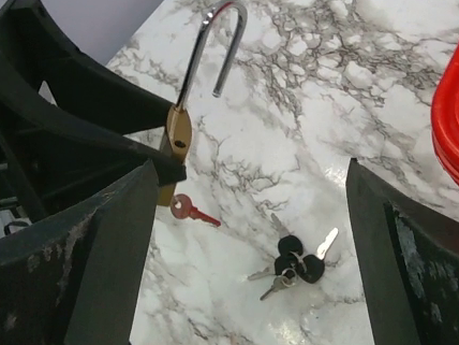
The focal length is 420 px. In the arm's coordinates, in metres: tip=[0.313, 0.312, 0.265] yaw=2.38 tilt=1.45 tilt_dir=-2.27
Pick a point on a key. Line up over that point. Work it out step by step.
Key: pixel (311, 274)
Spot straight below the gripper: (397, 294)
Gap right in the picture ≈ -0.070 m
Gap up in the picture ≈ 0.023 m
Picture right, in the arm's axes = (cos(yaw), sin(yaw)) = (cos(2.38), sin(2.38)) = (-0.724, 0.690)
Picture up, in the arm's axes = (-sin(yaw), cos(yaw)) = (-0.690, -0.724)
Move = gap right × picture right + gap up × picture up = -0.070 × (-0.724, 0.690) + 0.023 × (-0.690, -0.724) = (0.035, -0.065) m
New position = tip + move = (0.313, 0.312) + (0.035, -0.065) = (0.348, 0.247) m
Length of the move = √(0.035² + (-0.065)²) = 0.074 m
Lined up before moving (within 0.02 m)? 0.074 ≥ 0.02, so no
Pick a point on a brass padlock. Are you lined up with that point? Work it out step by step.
Brass padlock: pixel (175, 145)
Spot straight below the gripper: (397, 294)
Gap right in the picture ≈ -0.083 m
Gap up in the picture ≈ 0.063 m
Picture right, in the arm's axes = (cos(yaw), sin(yaw)) = (cos(2.38), sin(2.38)) = (-0.724, 0.690)
Picture up, in the arm's axes = (-sin(yaw), cos(yaw)) = (-0.690, -0.724)
Move = gap right × picture right + gap up × picture up = -0.083 × (-0.724, 0.690) + 0.063 × (-0.690, -0.724) = (0.017, -0.103) m
New position = tip + move = (0.313, 0.312) + (0.017, -0.103) = (0.330, 0.209) m
Length of the move = √(0.017² + (-0.103)²) = 0.104 m
Lined up (within 0.02 m)? 0.104 ≥ 0.02, so no
